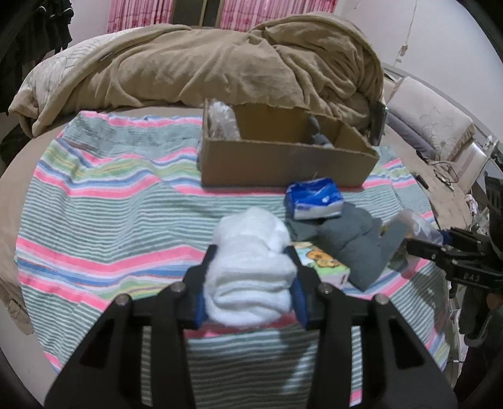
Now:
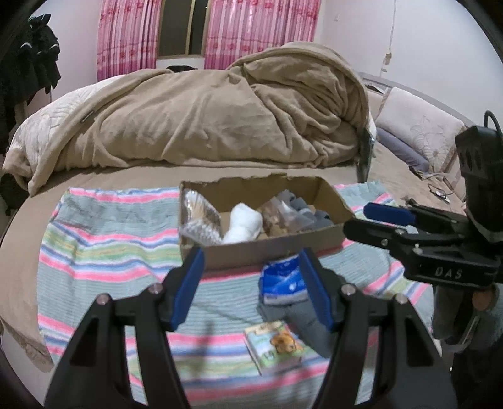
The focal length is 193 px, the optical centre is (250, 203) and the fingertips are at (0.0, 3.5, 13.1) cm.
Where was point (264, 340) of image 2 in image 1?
[301, 253]
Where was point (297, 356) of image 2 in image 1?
[340, 273]
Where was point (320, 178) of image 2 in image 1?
[340, 122]
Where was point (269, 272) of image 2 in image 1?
[296, 189]
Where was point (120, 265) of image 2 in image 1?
[126, 180]
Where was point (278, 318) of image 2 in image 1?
[308, 238]
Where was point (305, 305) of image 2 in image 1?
[339, 222]
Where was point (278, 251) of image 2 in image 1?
[306, 168]
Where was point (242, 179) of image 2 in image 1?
[268, 106]
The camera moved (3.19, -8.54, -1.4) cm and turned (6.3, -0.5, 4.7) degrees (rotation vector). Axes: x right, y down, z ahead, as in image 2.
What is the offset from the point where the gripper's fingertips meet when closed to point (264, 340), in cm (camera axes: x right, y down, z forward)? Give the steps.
Match in image 1: (301, 253)
Lens distortion: too large to triangulate
Estimated depth ≈ 16.3 cm
Right of the camera ≈ 1.5 cm
Down from the camera ≈ 14.1 cm
From the fingertips = (right, down, depth) - fingertips = (1.5, 14.1, 16.3) - (0.0, 3.5, 13.1) = (1.5, 10.6, 3.2) cm
If I closed now, would that point be between the fingertips? no
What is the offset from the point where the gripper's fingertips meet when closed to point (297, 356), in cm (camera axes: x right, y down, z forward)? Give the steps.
Match in image 1: (340, 273)
Lens distortion: too large to triangulate
Estimated depth ≈ 14.0 cm
Right of the camera ≈ 4.6 cm
Down from the camera ≈ 14.9 cm
From the fingertips = (right, down, depth) - fingertips = (4.6, 14.9, 14.0) - (0.0, 3.5, 13.1) = (4.6, 11.4, 0.9) cm
If I closed now, would that point be between the fingertips? no
